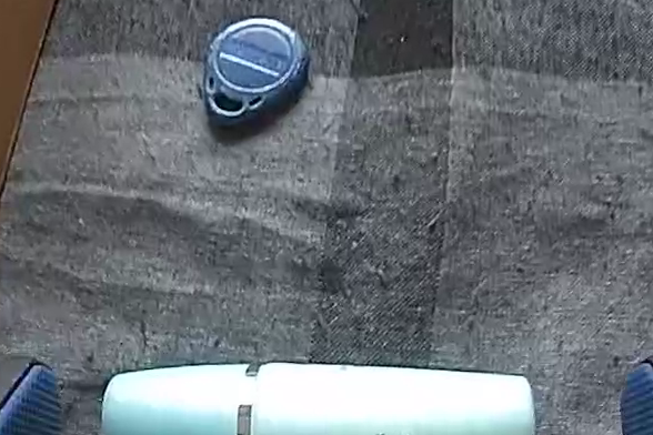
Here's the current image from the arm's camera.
Q: will need to grip the blue key fob at 257,63, how wide is it
Reply in plain English.
A: Just about 2.9 centimeters.
